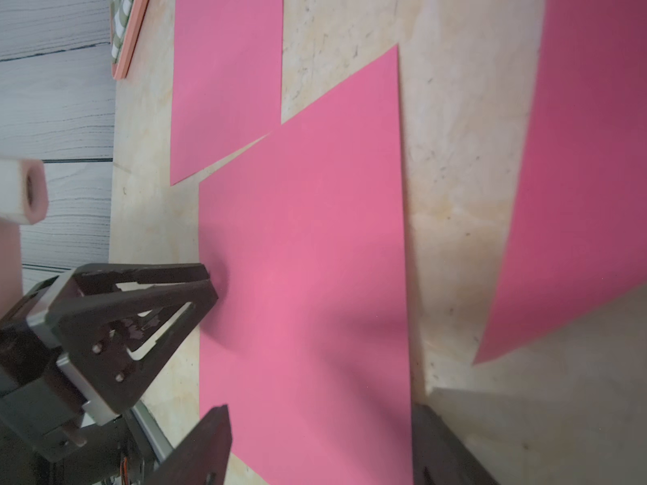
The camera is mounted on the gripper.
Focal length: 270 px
**Question:** Compute the depth of the surface at x=259, y=469 in camera coordinates.
(A) 0.474 meters
(B) 0.151 meters
(C) 0.268 meters
**Answer:** B

**Question:** The surface at x=96, y=119 is how far from the camera?
(A) 0.531 meters
(B) 0.290 meters
**Answer:** A

**Question:** What is the distance between the camera and the surface at x=187, y=454?
(A) 0.031 meters
(B) 0.311 meters
(C) 0.067 meters
(D) 0.144 meters
**Answer:** C

**Question:** please estimate depth for the surface at x=356, y=447
(A) 0.177 meters
(B) 0.108 meters
(C) 0.066 meters
**Answer:** B

**Question:** Along the viewing direction, how far away is the surface at x=584, y=316?
(A) 0.067 meters
(B) 0.129 meters
(C) 0.249 meters
**Answer:** A

**Question:** Please identify which of the surface at x=582, y=125 and the surface at x=292, y=127 is nearest the camera.
(A) the surface at x=582, y=125
(B) the surface at x=292, y=127
**Answer:** A

